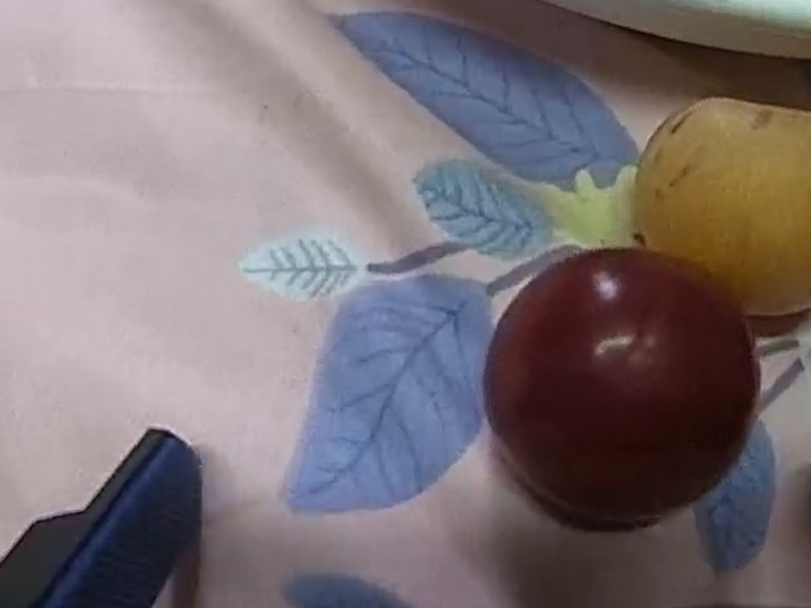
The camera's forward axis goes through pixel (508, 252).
Prompt: position of the dark red plum wrt camera, x right, y up, z backward, units m?
Response: (0.013, -0.023, -0.098)

